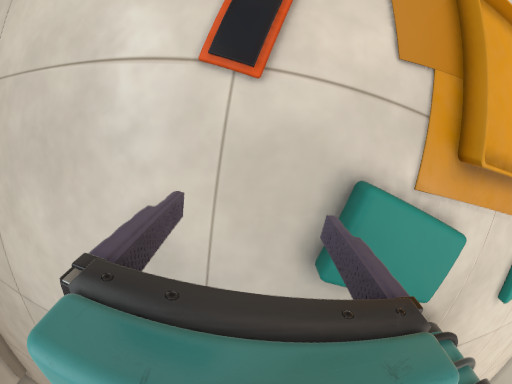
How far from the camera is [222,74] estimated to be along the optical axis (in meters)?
0.27

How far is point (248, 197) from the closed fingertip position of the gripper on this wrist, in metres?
0.11

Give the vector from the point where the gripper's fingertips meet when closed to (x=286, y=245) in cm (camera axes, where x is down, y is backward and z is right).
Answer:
(5.7, -13.1, 4.6)

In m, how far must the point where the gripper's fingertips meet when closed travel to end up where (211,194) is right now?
0.13

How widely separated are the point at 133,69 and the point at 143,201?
0.635ft

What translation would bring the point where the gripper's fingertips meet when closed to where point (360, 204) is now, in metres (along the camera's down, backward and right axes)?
(-0.006, -0.066, 0.133)

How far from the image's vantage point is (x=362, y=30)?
0.25m

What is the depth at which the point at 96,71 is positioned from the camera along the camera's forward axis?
0.26 metres

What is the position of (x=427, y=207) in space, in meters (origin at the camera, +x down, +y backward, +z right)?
(0.026, -0.324, 0.292)

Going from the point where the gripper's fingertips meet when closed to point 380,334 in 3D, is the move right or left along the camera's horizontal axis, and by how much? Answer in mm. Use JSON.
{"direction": "right", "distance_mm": 42}

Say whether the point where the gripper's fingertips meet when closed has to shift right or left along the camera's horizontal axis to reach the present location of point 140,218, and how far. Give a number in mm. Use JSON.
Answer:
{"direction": "left", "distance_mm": 71}

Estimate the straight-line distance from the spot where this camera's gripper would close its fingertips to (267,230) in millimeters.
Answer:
129

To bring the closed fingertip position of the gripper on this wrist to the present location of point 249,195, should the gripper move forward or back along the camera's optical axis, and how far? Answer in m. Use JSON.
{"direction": "forward", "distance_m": 0.110}

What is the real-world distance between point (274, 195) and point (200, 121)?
14.0 cm

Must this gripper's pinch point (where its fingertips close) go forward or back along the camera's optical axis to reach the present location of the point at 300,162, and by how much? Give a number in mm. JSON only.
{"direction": "forward", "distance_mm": 98}

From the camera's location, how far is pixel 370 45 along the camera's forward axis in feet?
0.85

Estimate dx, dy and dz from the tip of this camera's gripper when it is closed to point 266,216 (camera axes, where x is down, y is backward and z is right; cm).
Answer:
(1.2, -11.8, 1.6)

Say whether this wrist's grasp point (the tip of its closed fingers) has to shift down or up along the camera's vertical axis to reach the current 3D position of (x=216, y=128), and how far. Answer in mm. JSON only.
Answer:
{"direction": "up", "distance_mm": 104}

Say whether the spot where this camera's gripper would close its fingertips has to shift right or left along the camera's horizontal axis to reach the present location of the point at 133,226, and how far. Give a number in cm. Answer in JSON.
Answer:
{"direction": "left", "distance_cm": 7.0}

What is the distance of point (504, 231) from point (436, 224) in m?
0.37
